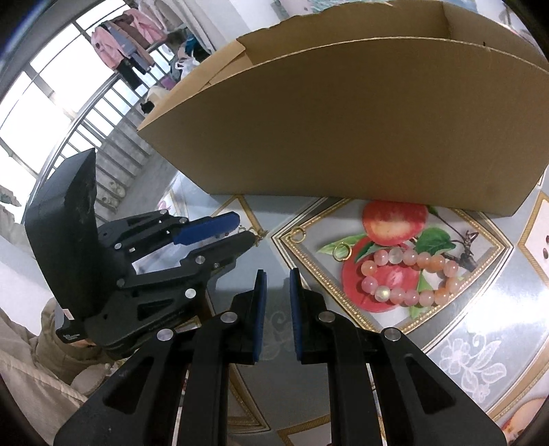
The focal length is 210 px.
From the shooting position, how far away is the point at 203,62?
183 millimetres

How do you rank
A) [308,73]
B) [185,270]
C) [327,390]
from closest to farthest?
[308,73]
[327,390]
[185,270]

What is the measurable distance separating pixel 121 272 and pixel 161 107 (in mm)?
153

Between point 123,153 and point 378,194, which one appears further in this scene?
point 123,153

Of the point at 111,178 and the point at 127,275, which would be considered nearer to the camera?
the point at 127,275

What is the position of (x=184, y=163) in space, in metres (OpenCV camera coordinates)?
(-0.085, -0.055, 0.170)

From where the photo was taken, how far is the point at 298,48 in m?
0.204

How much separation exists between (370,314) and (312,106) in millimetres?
113

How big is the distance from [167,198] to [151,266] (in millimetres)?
104

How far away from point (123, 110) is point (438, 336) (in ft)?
8.507

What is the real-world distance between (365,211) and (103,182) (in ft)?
8.178

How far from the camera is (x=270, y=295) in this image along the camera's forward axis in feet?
0.467

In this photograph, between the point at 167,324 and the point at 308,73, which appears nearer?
the point at 308,73

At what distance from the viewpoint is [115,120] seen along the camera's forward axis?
1.508 metres

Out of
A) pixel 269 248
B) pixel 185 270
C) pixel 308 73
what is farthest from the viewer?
pixel 269 248

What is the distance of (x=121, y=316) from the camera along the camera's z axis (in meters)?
0.089

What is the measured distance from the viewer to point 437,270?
0.098 metres

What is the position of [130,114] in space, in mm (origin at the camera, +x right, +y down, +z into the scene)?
(-1598, -1188, 1607)

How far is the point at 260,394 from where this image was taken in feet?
0.358

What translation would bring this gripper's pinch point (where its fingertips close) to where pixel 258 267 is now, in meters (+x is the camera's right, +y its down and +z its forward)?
(-0.017, -0.005, 0.028)

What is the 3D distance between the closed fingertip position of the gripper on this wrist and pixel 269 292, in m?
0.019

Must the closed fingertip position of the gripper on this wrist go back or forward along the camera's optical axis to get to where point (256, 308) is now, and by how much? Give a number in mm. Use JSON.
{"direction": "back", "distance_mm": 42}

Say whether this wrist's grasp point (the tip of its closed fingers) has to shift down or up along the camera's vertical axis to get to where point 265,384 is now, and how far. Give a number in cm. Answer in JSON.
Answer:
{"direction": "down", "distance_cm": 6.9}

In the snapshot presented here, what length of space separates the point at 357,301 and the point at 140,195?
196.2 cm

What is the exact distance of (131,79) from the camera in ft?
4.303

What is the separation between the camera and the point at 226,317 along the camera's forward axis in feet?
0.255

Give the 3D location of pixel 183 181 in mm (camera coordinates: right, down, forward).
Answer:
(-136, -63, 273)
